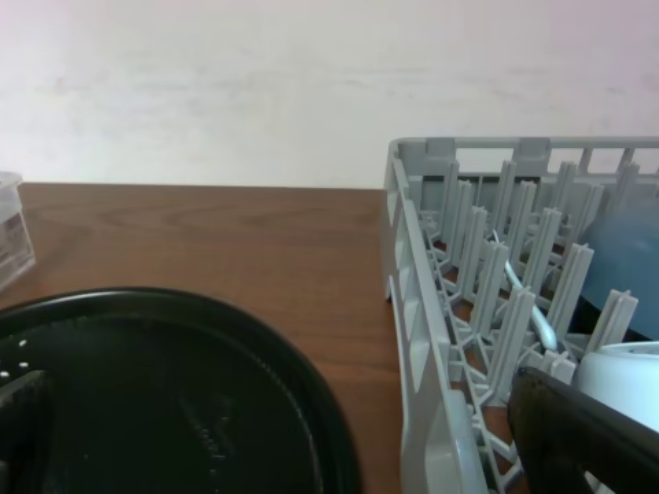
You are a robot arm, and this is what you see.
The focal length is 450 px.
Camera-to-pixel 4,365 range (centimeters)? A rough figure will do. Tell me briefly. Pixel 4,365 lies at roughly 32cm from the camera.
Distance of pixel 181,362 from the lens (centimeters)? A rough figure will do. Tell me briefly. Along the camera's viewing axis, pixel 181,362 is 33cm out.
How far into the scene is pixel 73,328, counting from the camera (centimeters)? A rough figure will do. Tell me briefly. Along the camera's viewing axis, pixel 73,328 is 36cm out.
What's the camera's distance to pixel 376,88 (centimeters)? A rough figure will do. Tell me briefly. The camera sees pixel 376,88 at a depth of 55cm.
